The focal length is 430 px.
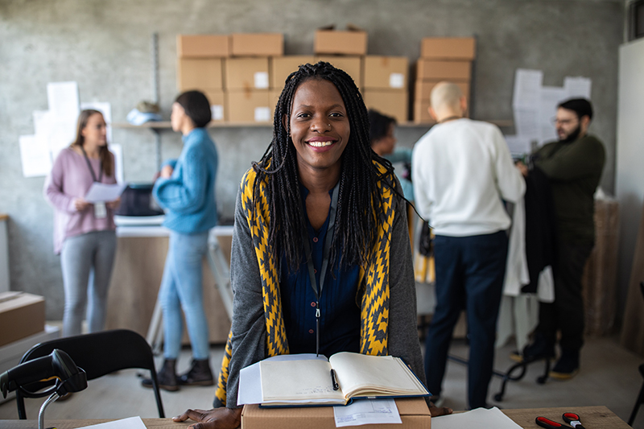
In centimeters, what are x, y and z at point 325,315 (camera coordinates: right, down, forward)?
(1, 27, 115)

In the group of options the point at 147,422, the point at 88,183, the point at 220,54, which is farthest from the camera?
the point at 220,54

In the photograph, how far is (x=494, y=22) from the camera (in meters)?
3.74

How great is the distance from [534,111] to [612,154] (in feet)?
2.56

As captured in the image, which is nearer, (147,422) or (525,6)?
(147,422)

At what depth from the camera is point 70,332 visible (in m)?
2.48

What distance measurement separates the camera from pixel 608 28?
12.4 ft

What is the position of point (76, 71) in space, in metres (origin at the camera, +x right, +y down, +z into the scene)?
(-2.04, -1.19, 3.59)

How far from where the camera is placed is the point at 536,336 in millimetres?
2896

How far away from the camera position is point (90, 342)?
129 cm

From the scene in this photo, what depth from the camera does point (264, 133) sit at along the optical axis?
3764mm

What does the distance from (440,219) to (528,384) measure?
1.25 metres

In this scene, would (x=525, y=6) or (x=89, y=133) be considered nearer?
(x=89, y=133)

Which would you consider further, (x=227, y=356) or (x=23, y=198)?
(x=23, y=198)

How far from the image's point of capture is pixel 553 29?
379cm

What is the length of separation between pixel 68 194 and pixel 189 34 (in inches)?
69.6

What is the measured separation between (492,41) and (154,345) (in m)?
3.61

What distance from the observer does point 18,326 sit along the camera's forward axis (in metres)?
2.29

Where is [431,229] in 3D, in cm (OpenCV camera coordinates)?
(66, 9, 262)

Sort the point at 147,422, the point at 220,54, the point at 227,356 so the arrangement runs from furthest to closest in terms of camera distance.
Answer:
1. the point at 220,54
2. the point at 227,356
3. the point at 147,422

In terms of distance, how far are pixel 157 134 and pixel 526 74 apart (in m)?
3.25

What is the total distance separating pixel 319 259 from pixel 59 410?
1.96 meters

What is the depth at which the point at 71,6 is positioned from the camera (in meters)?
3.54
